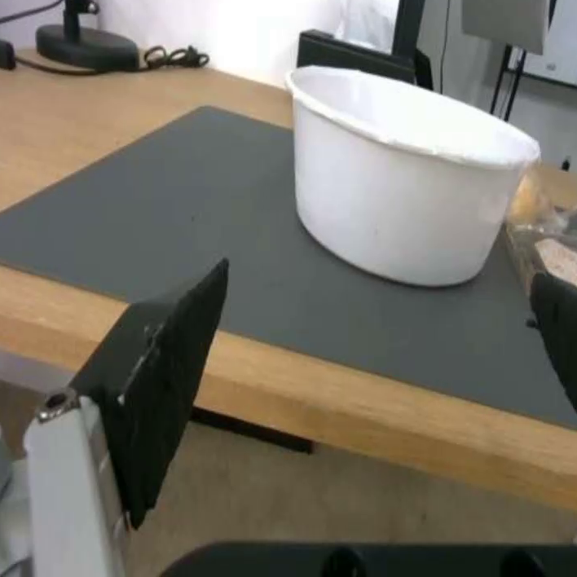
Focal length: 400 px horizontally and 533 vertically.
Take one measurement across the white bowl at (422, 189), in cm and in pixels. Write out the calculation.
Real size ~ 18.1 cm
Edge pixels: (294, 141), (503, 220)
Size in pixels = sqrt((503 - 294)**2 + (220 - 141)**2) = 223 px
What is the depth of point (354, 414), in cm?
23.4
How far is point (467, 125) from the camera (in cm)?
42.6
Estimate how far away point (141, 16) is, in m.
0.801
